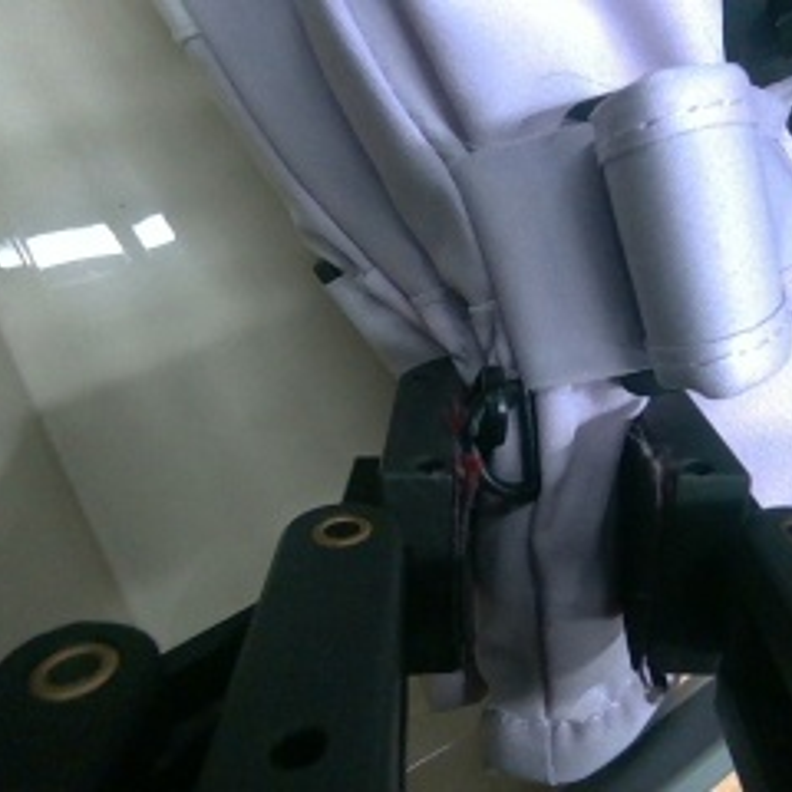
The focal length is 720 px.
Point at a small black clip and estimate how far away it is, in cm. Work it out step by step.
Pixel: (503, 400)
Endpoints: (492, 367), (507, 498)
Span in the image = √((507 − 492)² + (498 − 367)²) = 132 px
Real span ≈ 1.6 cm
Distance = focal length × real span / span in the image = 720 × 1.6 / 132 = 8.7 cm
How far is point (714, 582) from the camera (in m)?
0.076
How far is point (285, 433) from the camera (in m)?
0.157
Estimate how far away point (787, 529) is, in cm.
7.0
